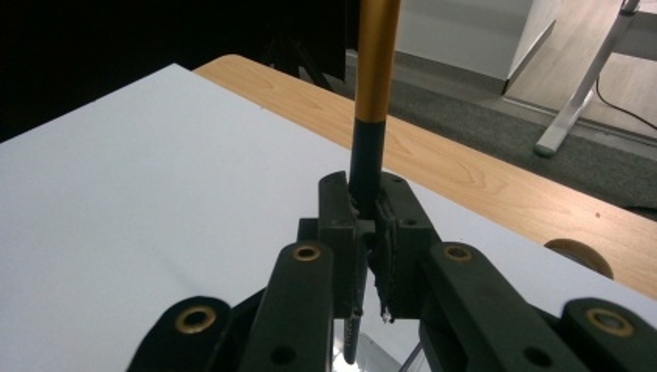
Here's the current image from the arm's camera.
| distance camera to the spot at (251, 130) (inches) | 14.9 |
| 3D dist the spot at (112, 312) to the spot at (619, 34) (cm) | 165.0 |
